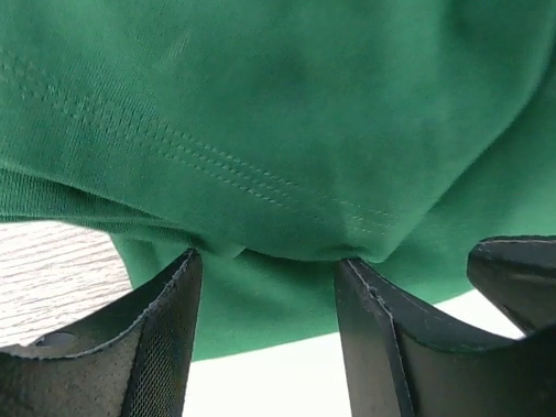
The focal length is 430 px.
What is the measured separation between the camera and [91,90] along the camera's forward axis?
102 mm

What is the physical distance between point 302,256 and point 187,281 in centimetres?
3.5

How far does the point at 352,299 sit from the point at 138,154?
0.068 meters

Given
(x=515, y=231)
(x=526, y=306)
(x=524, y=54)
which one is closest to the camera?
(x=526, y=306)

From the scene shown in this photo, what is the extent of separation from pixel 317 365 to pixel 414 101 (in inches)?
4.93

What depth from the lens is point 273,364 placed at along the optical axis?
18.9 centimetres

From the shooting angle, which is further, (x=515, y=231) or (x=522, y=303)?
(x=515, y=231)

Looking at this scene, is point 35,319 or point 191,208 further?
point 35,319

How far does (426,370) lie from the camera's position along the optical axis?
63 mm

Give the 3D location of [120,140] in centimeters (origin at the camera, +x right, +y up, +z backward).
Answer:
(-3.9, 1.7, -10.8)

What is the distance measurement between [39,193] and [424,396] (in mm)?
101

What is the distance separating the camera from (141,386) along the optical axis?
3.15 inches

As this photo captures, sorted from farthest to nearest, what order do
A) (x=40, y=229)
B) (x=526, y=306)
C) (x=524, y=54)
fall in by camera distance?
(x=40, y=229), (x=524, y=54), (x=526, y=306)

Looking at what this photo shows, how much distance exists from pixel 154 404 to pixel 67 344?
0.026 m

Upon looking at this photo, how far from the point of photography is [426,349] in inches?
2.54

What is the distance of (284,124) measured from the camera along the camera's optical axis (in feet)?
0.371

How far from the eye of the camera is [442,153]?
118 millimetres

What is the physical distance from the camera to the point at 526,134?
0.128 meters

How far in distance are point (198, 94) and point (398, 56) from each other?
0.051 metres

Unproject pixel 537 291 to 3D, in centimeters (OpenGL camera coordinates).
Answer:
(4.9, -1.6, -8.0)

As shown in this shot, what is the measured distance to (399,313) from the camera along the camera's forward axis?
9.1cm

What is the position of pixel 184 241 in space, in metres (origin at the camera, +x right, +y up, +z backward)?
(-0.030, -0.011, -0.140)

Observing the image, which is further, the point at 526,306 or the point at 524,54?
the point at 524,54
